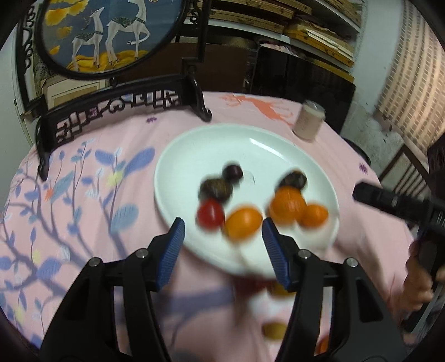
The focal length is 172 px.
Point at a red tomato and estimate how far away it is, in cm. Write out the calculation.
Position in the image: (210, 213)
Edges: (204, 229), (217, 202)
Size in pixels = sqrt((217 - 204)^2 + (229 - 202)^2) = 30 px
Actual size: about 3.1 cm
Depth = focal length * actual size / size in pixels = 172 * 3.1 / 30 = 17.8 cm
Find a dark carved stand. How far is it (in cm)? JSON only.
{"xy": [120, 108], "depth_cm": 28.9}
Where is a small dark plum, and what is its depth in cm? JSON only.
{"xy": [232, 172], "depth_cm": 22.2}
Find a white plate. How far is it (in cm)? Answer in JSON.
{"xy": [222, 145], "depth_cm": 28.8}
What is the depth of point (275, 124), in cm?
41.5
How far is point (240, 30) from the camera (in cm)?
79.4
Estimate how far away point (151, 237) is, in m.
0.167
